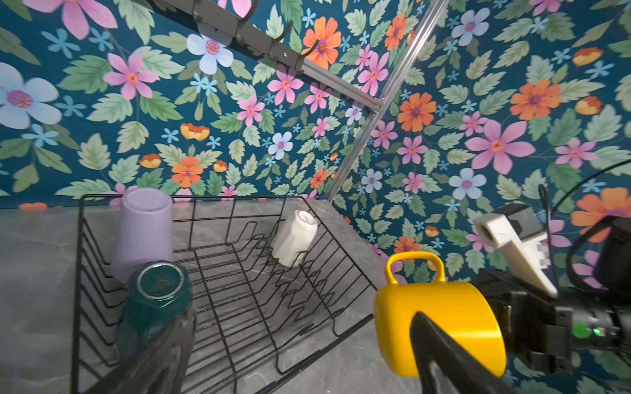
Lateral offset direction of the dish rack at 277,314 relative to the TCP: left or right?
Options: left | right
left
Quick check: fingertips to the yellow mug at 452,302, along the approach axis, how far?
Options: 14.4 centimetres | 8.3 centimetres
8.3 centimetres
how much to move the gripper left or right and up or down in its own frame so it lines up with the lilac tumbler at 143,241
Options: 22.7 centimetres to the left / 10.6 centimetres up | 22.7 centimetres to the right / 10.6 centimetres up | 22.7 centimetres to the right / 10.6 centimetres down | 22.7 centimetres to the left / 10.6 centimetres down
22.7 centimetres to the left / 10.6 centimetres down
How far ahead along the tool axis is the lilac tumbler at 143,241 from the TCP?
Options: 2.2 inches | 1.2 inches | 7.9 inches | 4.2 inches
7.9 inches
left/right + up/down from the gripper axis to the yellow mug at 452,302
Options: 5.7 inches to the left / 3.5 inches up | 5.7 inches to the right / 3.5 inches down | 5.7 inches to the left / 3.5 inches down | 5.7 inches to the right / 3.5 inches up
5.7 inches to the right / 3.5 inches down
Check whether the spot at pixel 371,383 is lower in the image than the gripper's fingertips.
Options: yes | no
yes
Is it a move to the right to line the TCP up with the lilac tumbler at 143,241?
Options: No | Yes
No
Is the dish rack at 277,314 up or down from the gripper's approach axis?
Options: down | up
down
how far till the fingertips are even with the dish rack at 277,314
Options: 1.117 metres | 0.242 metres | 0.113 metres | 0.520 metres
0.242 metres
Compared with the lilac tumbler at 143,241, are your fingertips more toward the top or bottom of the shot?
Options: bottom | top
bottom
